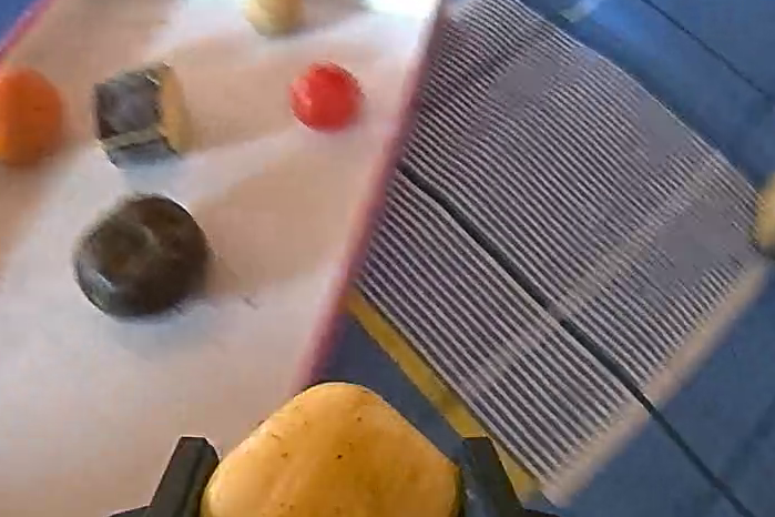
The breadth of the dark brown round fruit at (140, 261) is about 4.2 cm.
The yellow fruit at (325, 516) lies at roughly 9.7 cm from the camera.
